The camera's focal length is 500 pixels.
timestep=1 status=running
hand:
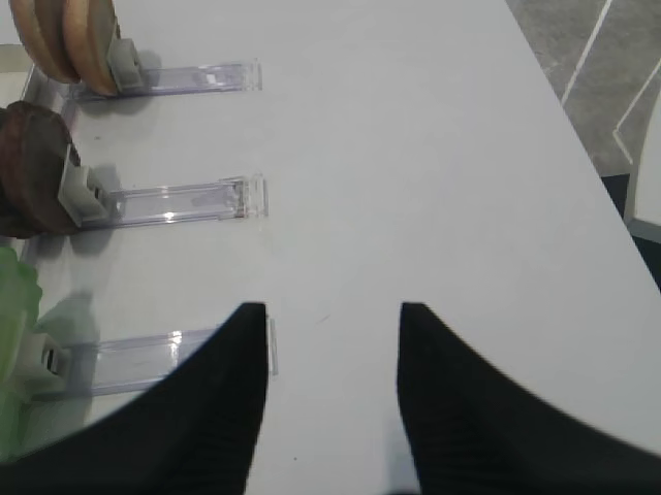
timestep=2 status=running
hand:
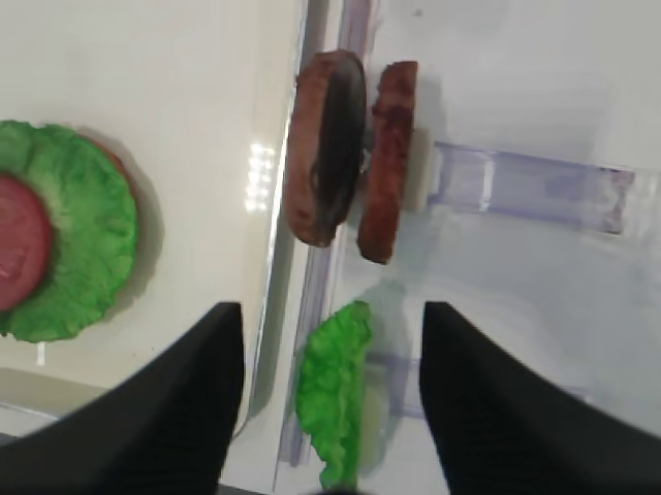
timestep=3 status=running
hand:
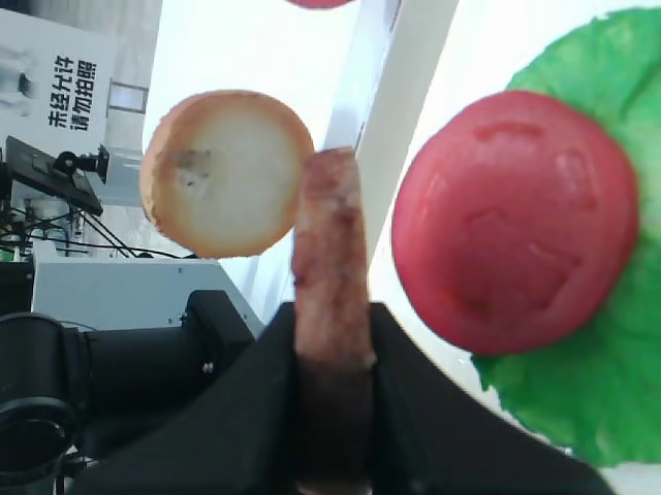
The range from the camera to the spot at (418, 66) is 23 centimetres.
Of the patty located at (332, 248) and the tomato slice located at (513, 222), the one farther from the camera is the tomato slice.
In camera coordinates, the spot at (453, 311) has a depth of 17 centimetres.
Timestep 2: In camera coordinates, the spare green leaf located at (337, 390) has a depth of 28 centimetres.
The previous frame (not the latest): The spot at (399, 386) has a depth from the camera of 30 centimetres.
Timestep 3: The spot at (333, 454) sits 9 centimetres from the camera.
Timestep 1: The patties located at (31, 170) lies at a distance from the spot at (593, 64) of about 189 centimetres.
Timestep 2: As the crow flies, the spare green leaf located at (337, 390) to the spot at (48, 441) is 23 centimetres.
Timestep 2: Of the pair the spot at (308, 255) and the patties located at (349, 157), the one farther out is the spot at (308, 255).
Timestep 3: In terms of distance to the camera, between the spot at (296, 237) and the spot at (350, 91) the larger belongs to the spot at (350, 91).
